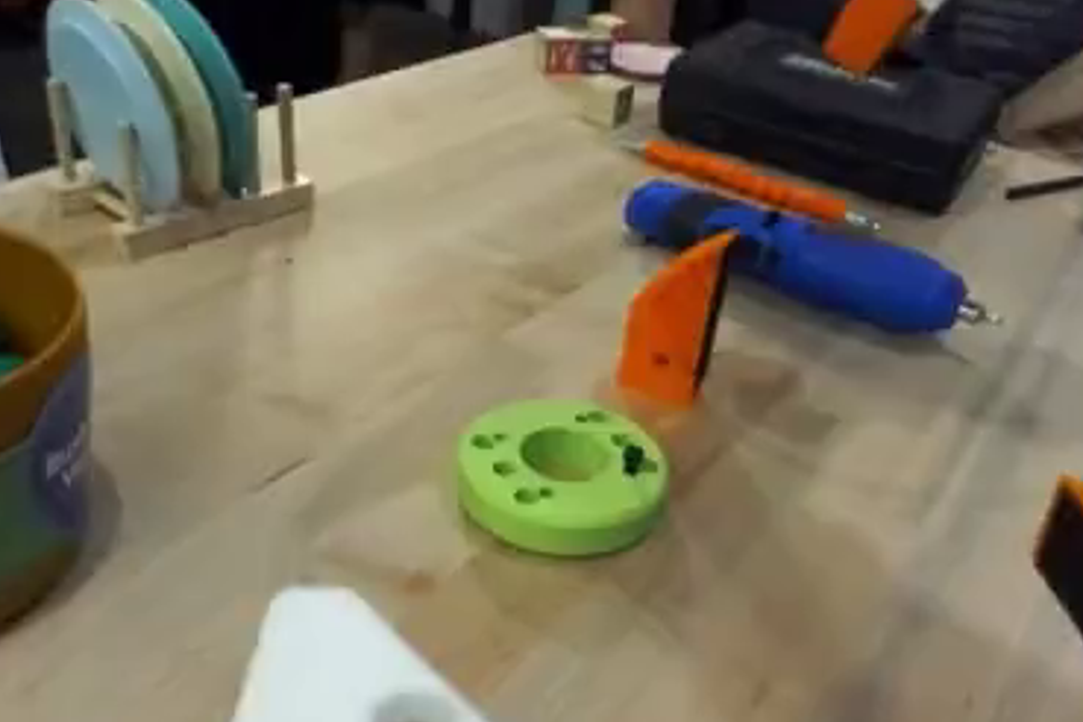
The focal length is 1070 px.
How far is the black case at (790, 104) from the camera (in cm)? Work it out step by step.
Physical size ≈ 23.1 cm
Edges: (670, 73), (980, 153)
Apparent size = √((980 - 670)² + (153 - 73)²) = 320 px
Depth = focal length · physical size / apparent size = 1070 · 23.1 / 320 = 77.2 cm
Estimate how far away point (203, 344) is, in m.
0.52
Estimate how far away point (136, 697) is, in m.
0.34
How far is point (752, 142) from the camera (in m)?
0.80
